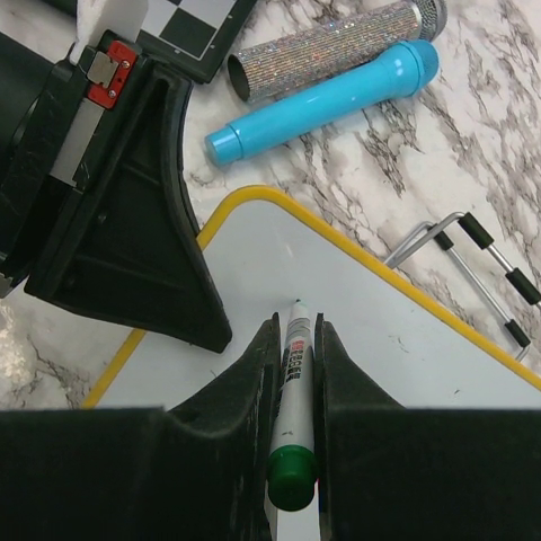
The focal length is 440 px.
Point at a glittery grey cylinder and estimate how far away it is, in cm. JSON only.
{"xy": [272, 68], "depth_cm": 36.1}
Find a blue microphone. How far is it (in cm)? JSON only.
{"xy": [407, 67], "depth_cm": 39.8}
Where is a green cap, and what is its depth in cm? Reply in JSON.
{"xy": [291, 462], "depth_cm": 8.5}
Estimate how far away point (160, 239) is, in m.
0.181
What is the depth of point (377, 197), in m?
0.405
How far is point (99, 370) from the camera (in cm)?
30.2
